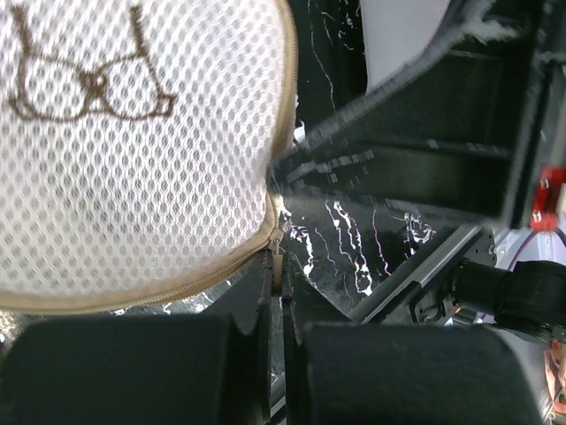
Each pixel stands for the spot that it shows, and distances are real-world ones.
- Distance (the spot at pixel (411,34), the spot at pixel (325,90)): 9.1 centimeters.
- the spot at pixel (510,194) distance from lens: 10.4 centimeters.
- depth excess of the spot at pixel (325,90) over the spot at pixel (300,143): 20.4 centimeters.
- the spot at pixel (411,34) distance to camera: 25.7 centimeters.
- the spot at pixel (143,291) camera distance: 13.1 centimeters.
- measured depth of the spot at pixel (446,201): 11.7 centimeters.
- estimated 3D distance, the spot at pixel (300,143) to the spot at pixel (446,201): 5.4 centimeters.
